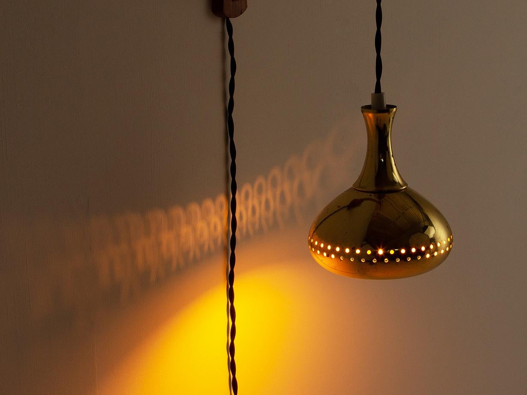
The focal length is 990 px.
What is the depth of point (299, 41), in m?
1.457
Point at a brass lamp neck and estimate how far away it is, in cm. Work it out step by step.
Pixel: (379, 153)
Opposite edges: (378, 108), (380, 192)
Apparent size = √((380 − 378)² + (192 − 108)²) = 84 px
Physical size ≈ 10.5 cm
Depth = focal length × physical size ÷ apparent size = 990 × 10.5 ÷ 84 = 123.8 cm
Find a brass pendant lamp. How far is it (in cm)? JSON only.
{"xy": [378, 195], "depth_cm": 122.0}
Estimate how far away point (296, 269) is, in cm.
147.8
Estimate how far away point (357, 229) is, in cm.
119.0
